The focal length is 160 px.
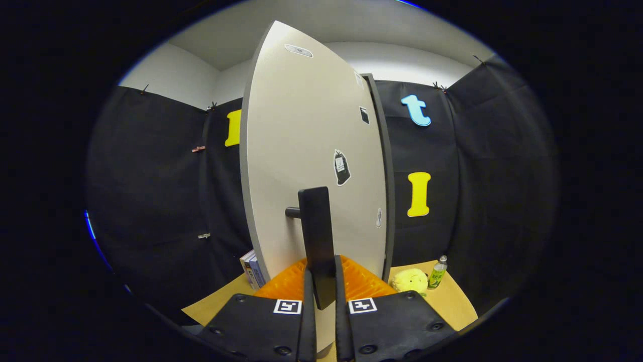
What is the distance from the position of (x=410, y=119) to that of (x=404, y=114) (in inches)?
2.19

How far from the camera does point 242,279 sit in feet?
2.261

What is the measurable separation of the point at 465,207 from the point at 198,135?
6.051 ft

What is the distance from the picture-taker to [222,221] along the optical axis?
0.854m

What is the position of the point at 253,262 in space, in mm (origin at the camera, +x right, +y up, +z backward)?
(-284, -340, -550)

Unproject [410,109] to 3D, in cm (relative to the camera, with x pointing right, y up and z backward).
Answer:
(55.7, 59.0, -85.6)

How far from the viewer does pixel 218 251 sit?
2.716 feet

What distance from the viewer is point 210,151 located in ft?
2.808

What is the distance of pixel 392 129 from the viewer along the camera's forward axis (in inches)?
35.01

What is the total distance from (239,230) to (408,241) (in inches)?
41.61

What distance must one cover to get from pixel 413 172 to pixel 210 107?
59.06 inches

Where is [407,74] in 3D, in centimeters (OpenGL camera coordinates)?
(63.5, 99.4, -85.6)

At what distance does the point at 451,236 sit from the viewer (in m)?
0.874

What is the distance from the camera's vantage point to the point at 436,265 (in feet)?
1.607

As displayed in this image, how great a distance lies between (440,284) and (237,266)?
1170mm

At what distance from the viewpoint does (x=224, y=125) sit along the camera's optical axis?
2.805 feet

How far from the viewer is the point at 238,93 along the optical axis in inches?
35.72

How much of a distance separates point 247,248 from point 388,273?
81.9 cm
